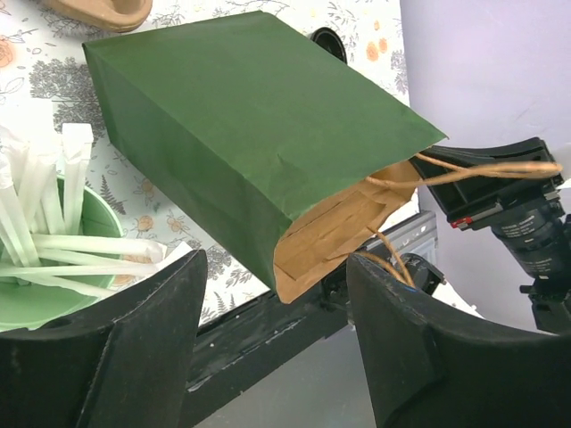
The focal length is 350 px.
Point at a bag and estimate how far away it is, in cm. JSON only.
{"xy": [260, 134], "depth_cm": 25.9}
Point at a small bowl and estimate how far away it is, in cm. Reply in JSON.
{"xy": [30, 305], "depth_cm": 26.4}
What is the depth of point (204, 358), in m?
0.48
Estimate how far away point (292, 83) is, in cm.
31.0
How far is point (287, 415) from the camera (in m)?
0.58
